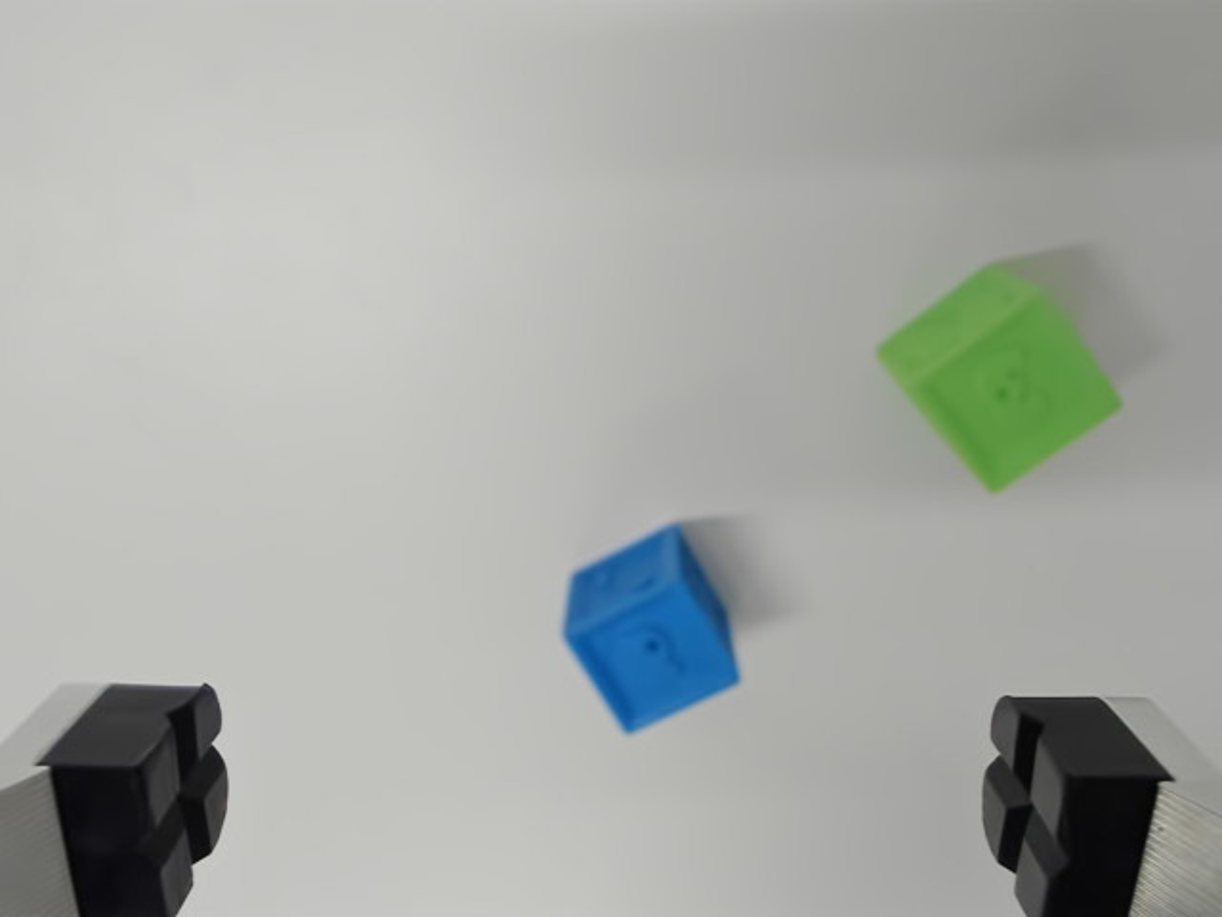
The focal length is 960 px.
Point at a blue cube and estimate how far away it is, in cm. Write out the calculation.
Position in the image: (650, 627)
Opposite edges: (611, 554), (687, 706)
Size in the image = √((687 − 611)² + (706 − 554)²) = 170 px
Real size ≈ 7.3 cm
Depth = focal length × real size ÷ size in the image = 960 × 7.3 ÷ 170 = 41.2 cm
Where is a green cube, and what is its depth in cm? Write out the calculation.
Position in the image: (999, 375)
Opposite edges: (946, 296), (1060, 449)
Size in the image = √((1060 − 946)² + (449 − 296)²) = 191 px
Real size ≈ 7.2 cm
Depth = focal length × real size ÷ size in the image = 960 × 7.2 ÷ 191 = 36.2 cm
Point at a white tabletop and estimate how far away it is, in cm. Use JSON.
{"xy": [382, 287], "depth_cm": 38.7}
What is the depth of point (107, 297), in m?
0.392
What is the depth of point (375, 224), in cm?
37.9
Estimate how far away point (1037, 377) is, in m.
0.341
